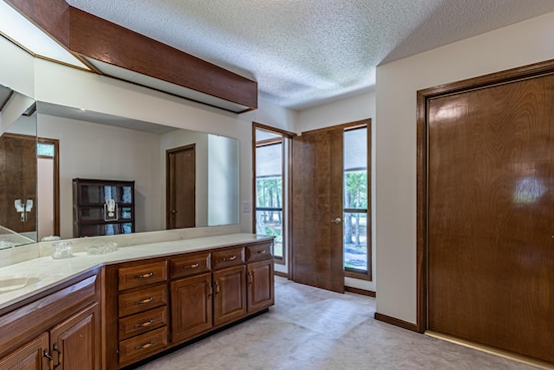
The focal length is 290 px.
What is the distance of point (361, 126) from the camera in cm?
383

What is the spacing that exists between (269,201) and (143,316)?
3185 mm

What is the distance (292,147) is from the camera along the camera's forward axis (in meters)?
4.41

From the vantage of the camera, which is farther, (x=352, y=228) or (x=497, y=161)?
(x=352, y=228)

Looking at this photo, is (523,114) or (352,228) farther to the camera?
(352,228)

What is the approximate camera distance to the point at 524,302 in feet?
7.35

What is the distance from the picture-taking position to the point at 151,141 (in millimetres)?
2657

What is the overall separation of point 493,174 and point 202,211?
261 cm

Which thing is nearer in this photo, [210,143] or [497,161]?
[497,161]

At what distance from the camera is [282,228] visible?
183 inches

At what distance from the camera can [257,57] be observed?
2.72 meters

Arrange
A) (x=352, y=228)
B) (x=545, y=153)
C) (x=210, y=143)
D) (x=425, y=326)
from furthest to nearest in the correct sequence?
(x=352, y=228), (x=210, y=143), (x=425, y=326), (x=545, y=153)

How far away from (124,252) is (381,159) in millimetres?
2439

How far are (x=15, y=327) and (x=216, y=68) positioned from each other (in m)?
2.48

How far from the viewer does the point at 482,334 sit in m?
2.40

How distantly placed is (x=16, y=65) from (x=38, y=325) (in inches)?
64.6

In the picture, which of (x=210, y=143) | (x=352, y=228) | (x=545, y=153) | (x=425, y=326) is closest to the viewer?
(x=545, y=153)

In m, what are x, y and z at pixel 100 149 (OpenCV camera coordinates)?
(-1.46, -0.29, 2.36)

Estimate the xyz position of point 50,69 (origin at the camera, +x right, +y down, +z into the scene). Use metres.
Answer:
(-1.65, -0.83, 2.08)

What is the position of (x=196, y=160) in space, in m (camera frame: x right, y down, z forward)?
(-0.83, -0.24, 2.99)

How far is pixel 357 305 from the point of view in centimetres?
333

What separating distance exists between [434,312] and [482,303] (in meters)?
0.39

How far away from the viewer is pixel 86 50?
1.99 meters
